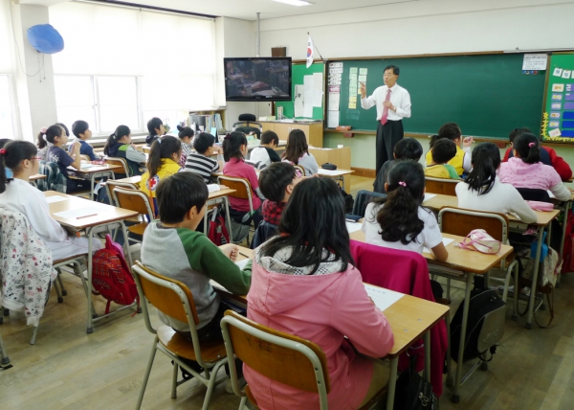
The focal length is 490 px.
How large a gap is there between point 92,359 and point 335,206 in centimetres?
201

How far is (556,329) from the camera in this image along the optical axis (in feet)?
10.1

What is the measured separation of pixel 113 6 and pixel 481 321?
724cm

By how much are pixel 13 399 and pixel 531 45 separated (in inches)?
266

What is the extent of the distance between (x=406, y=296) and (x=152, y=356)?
3.68 ft

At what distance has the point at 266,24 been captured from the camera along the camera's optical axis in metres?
9.25

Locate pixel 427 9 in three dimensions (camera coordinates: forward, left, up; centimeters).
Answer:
(718, -206, 288)

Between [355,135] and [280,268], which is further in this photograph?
[355,135]

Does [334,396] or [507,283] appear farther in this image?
[507,283]

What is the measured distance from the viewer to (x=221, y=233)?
4078 millimetres

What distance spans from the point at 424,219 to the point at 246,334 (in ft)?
3.61

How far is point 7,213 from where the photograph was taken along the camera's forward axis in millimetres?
2695

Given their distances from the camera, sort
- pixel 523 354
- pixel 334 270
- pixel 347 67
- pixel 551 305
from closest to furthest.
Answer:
pixel 334 270, pixel 523 354, pixel 551 305, pixel 347 67

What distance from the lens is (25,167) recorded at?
10.1 ft

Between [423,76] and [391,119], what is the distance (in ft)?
5.38

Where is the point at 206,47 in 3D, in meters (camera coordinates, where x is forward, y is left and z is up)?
(9.01, 1.49, 2.91)

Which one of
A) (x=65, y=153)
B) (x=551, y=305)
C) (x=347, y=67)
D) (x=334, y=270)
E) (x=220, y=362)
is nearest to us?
(x=334, y=270)

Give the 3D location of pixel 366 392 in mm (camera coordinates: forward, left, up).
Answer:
(1601, -262, -614)

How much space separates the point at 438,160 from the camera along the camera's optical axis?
393 centimetres

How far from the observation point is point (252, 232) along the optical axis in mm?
5199

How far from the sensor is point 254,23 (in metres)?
9.43

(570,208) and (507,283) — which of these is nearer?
(507,283)

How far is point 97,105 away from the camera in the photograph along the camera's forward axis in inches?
301
